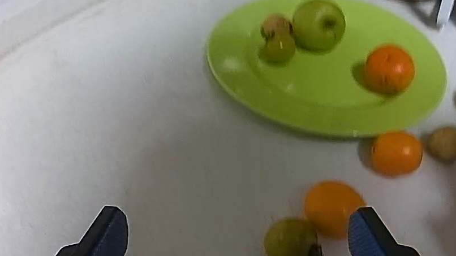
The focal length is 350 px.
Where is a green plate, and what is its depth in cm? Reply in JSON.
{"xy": [315, 94], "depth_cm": 27.9}
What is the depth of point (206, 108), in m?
0.28
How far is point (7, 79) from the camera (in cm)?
32.4
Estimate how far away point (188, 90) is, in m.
0.30
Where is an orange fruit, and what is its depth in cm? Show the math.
Location: (331, 201)
Opposite edges: (317, 230), (344, 183)
Size in pixels = √((344 - 317)² + (230 - 183)²) = 54 px
True size ≈ 3.0 cm
Depth = focal length × true size / size in pixels = 350 × 3.0 / 54 = 19.4 cm
